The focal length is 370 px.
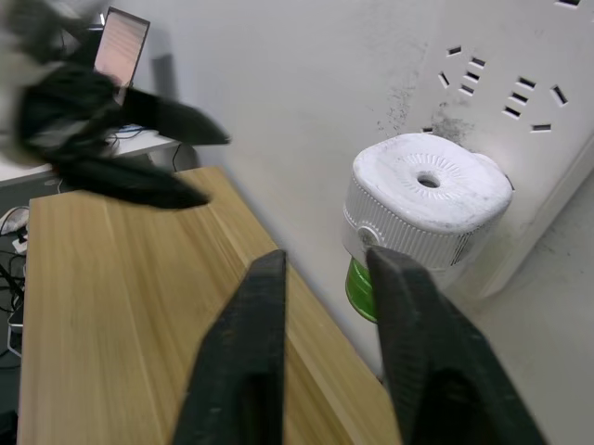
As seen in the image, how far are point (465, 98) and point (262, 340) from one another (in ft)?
0.51

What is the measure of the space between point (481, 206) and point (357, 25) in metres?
0.19

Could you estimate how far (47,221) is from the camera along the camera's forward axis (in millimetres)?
490

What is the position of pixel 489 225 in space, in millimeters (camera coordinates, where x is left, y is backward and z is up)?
(-74, -139, -1)

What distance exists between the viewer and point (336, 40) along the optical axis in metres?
0.28

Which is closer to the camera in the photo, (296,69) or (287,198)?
(296,69)

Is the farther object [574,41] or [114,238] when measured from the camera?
[114,238]

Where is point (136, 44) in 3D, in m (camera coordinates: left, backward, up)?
(0.366, -0.806, 0.401)

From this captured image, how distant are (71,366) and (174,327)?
94mm

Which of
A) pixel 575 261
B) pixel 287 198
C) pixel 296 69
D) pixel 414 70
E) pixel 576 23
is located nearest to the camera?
pixel 576 23

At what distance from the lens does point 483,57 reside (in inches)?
6.16

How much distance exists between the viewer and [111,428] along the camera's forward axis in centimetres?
28.9

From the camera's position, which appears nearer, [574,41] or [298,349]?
[574,41]

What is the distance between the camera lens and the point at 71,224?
48.9cm

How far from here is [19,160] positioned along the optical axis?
0.19 metres

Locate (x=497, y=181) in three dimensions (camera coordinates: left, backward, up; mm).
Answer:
(-81, -146, 17)

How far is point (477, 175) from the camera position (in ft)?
0.48

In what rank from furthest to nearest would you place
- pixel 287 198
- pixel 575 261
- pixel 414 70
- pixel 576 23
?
pixel 287 198
pixel 414 70
pixel 575 261
pixel 576 23

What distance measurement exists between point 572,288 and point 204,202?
0.19 meters

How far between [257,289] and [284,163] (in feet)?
1.16

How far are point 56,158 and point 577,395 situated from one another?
0.971 feet

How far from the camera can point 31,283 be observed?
0.40 metres

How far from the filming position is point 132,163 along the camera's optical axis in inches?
7.49
